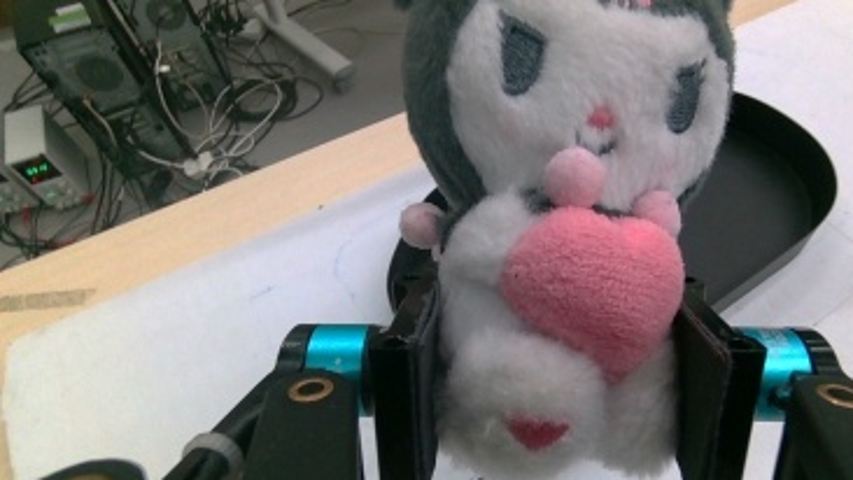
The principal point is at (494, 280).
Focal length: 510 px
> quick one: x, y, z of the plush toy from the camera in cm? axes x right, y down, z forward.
[0.9, -2.4, 6.6]
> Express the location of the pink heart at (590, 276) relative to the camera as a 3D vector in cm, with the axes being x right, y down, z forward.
[1.1, 0.0, 6.0]
